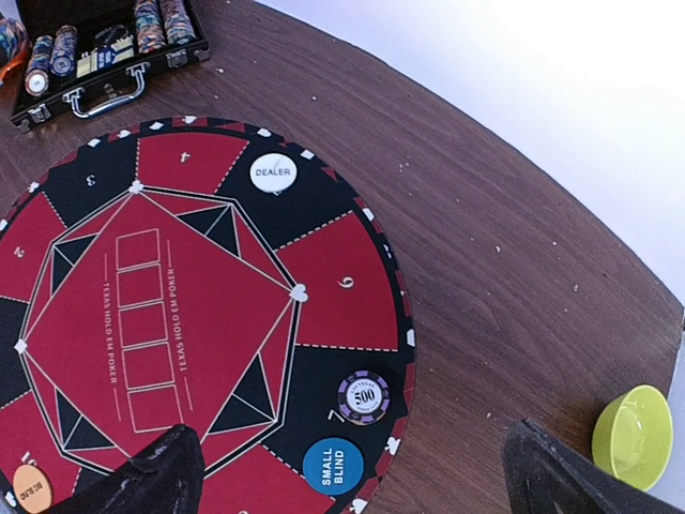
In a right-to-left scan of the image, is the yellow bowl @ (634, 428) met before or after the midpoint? Before
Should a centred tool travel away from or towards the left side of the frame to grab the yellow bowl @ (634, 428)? Away from
